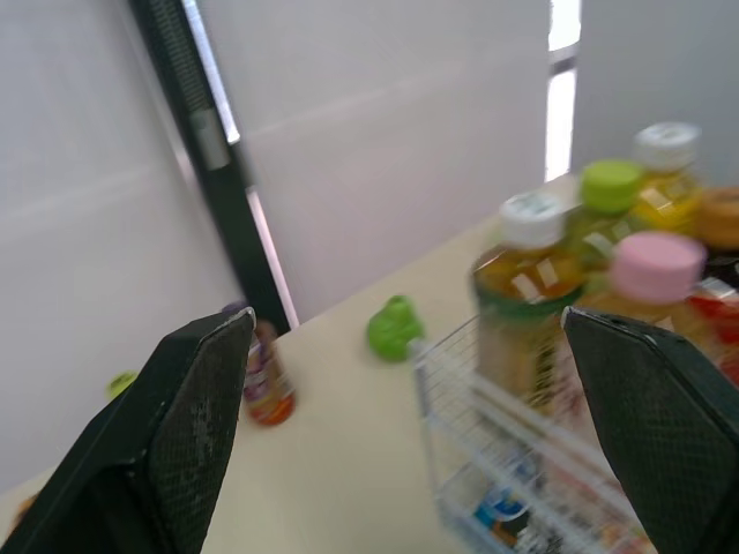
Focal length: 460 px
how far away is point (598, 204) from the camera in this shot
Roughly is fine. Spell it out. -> Two hundred forty-six millimetres
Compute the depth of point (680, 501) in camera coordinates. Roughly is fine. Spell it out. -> Sixty-six millimetres
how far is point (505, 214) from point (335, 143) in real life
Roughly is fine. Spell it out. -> Five hundred eighty-three millimetres
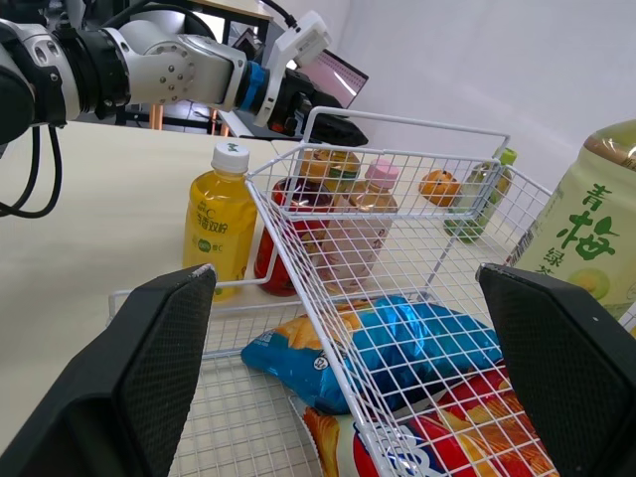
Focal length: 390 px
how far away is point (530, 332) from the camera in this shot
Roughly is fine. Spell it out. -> Seventy-nine millimetres
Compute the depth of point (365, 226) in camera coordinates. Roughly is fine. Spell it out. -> Three hundred seventy-three millimetres
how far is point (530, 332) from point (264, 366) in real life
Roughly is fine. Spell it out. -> Two hundred fifty millimetres
